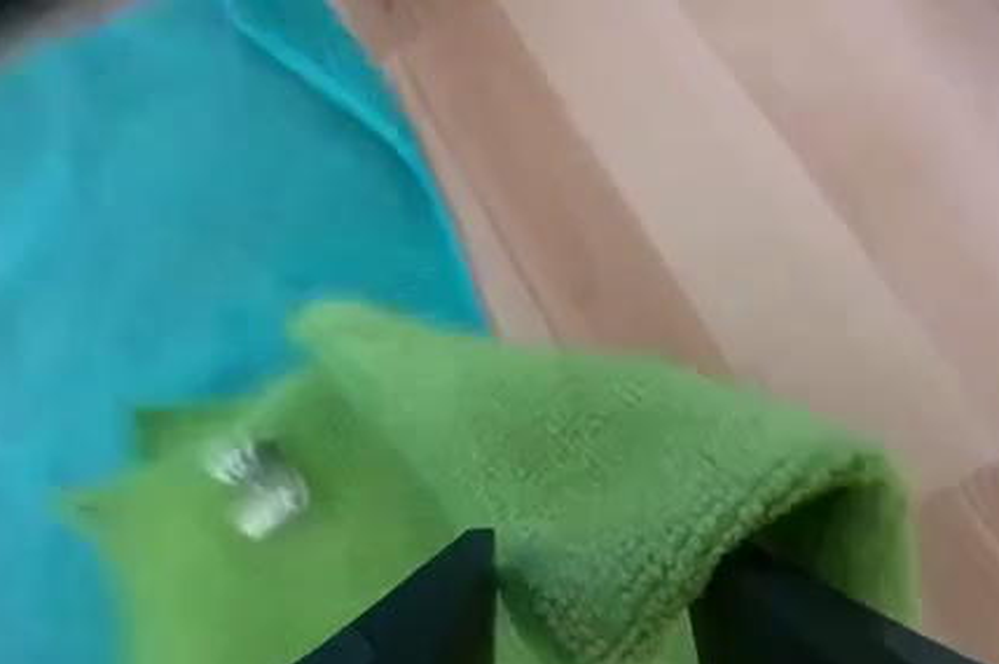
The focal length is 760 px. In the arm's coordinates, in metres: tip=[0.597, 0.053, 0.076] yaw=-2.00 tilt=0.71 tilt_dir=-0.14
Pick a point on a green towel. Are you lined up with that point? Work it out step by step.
Green towel: at (616, 588)
Spot straight below the gripper: (587, 561)
Offset right in the picture ~ 0.006 m
Offset up in the picture ~ -0.006 m
Picture right, in the arm's axes = (cos(yaw), sin(yaw)) = (cos(-2.00), sin(-2.00)) = (-0.416, -0.909)
Picture up, in the arm's axes = (-sin(yaw), cos(yaw)) = (0.909, -0.416)
Move = offset right * picture right + offset up * picture up = 0.006 * (-0.416, -0.909) + (-0.006) * (0.909, -0.416) = (-0.008, -0.003) m
Goal = tip + move = (0.597, 0.053) + (-0.008, -0.003) = (0.589, 0.050) m
Length of the move = sqrt((-0.008)**2 + (-0.003)**2) = 0.009 m
Lined up (within 0.02 m)? 0.009 < 0.02, so yes
